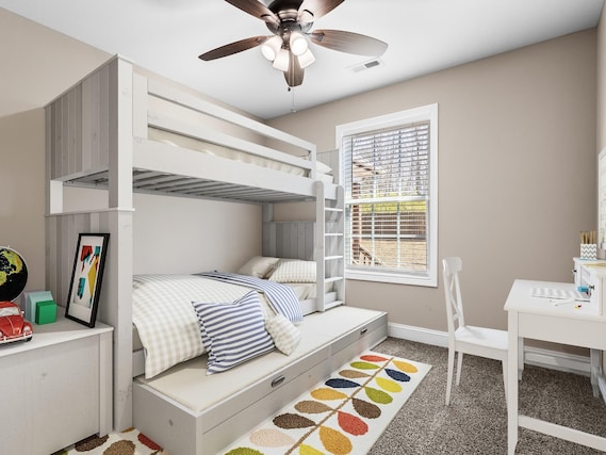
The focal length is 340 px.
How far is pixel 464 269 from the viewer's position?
9.84ft

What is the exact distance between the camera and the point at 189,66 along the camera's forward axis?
9.76ft

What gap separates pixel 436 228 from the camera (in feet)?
10.4

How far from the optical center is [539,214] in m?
2.69

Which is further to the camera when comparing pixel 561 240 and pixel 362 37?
pixel 561 240

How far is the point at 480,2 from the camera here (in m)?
2.21

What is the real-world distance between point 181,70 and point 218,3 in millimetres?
1083

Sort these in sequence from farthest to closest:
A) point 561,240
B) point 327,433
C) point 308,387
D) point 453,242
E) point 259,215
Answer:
point 259,215, point 453,242, point 561,240, point 308,387, point 327,433

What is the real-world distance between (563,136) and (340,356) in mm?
2371

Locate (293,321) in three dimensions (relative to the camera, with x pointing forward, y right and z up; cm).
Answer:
(275, -8, -77)

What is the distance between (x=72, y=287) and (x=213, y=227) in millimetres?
1768

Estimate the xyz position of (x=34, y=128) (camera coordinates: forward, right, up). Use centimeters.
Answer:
(232, -191, 70)

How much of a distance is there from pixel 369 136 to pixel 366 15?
144 cm

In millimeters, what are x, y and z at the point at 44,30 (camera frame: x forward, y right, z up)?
(2360, -1870, 1422)

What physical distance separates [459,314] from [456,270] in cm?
30

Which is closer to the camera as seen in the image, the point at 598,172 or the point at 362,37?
the point at 362,37

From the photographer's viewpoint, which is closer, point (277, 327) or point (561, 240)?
point (277, 327)

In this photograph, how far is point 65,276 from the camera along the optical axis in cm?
212

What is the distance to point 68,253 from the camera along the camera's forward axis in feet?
6.86

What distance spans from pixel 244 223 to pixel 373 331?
190 centimetres

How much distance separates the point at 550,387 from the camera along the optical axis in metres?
2.36

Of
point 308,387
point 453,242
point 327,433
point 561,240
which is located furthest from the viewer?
point 453,242

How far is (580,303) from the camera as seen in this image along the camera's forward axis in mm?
1648
